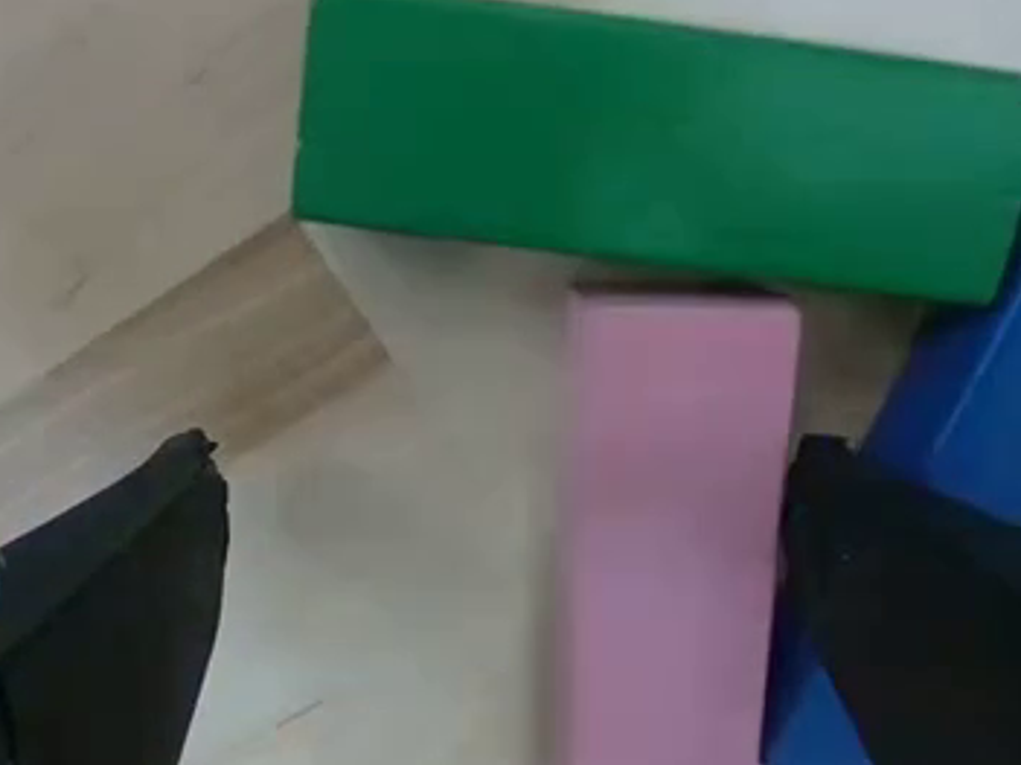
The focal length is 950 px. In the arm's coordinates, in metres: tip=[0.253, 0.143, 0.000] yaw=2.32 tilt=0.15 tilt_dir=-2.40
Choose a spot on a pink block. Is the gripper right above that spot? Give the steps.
Pink block: at (685, 362)
Spot straight below the gripper: (505, 454)
Error right in the picture ≈ 0.018 m
Error up in the picture ≈ 0.015 m
Picture right, in the arm's axes = (cos(yaw), sin(yaw)) = (cos(2.32), sin(2.32)) = (-0.681, 0.732)
Picture up, in the arm's axes = (-sin(yaw), cos(yaw)) = (-0.732, -0.681)
Move = error right * picture right + error up * picture up = 0.018 * (-0.681, 0.732) + 0.015 * (-0.732, -0.681) = (-0.023, 0.003) m
Goal = tip + move = (0.253, 0.143) + (-0.023, 0.003) = (0.230, 0.146) m
Length of the move = sqrt((-0.023)^2 + 0.003^2) = 0.023 m
Lined up (within 0.02 m)? 0.023 >= 0.02, so no
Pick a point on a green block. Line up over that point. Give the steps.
Green block: at (626, 141)
Spot straight below the gripper: (505, 454)
Error right in the picture ≈ 0.011 m
Error up in the picture ≈ 0.038 m
Picture right, in the arm's axes = (cos(yaw), sin(yaw)) = (cos(2.32), sin(2.32)) = (-0.681, 0.732)
Picture up, in the arm's axes = (-sin(yaw), cos(yaw)) = (-0.732, -0.681)
Move = error right * picture right + error up * picture up = 0.011 * (-0.681, 0.732) + 0.038 * (-0.732, -0.681) = (-0.035, -0.018) m
Goal = tip + move = (0.253, 0.143) + (-0.035, -0.018) = (0.218, 0.125) m
Length of the move = sqrt((-0.035)^2 + (-0.018)^2) = 0.039 m
Lined up already (within 0.02 m)? 0.039 >= 0.02, so no
